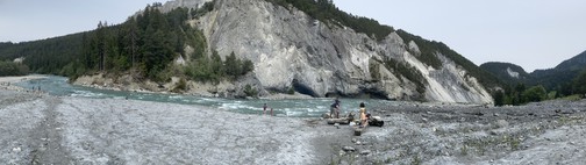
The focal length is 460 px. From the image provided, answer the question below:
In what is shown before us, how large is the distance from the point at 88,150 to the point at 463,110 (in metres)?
53.8

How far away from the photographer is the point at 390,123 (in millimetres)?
37396

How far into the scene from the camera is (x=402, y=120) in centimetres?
4105

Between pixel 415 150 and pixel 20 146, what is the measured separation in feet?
63.1

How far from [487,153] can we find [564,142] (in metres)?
4.26

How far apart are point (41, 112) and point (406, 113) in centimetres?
3705

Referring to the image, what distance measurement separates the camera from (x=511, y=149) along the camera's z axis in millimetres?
22582

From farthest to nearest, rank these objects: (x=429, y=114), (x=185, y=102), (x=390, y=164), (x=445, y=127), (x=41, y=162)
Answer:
(x=185, y=102) > (x=429, y=114) > (x=445, y=127) > (x=390, y=164) > (x=41, y=162)

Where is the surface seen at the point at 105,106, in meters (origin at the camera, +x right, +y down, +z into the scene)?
(-16.90, 2.15, 40.73)

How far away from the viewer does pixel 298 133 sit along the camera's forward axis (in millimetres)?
31360

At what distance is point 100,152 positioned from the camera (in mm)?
21406

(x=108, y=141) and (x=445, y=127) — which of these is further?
(x=445, y=127)

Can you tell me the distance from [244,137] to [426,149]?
35.1 ft

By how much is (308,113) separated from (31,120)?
3421 centimetres

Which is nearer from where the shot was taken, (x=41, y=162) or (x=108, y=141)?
(x=41, y=162)

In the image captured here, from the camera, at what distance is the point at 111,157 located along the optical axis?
68.7ft

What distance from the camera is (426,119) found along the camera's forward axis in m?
44.3

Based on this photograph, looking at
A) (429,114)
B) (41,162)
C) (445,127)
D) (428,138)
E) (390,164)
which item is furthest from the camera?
(429,114)

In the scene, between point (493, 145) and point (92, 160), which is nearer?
point (92, 160)

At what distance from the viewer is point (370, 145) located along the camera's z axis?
27973 mm

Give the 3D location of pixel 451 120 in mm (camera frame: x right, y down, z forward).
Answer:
(14930, 3561, 44253)

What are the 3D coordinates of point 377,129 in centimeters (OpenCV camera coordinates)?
(609, 341, 3378)

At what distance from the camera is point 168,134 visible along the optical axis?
27409 millimetres
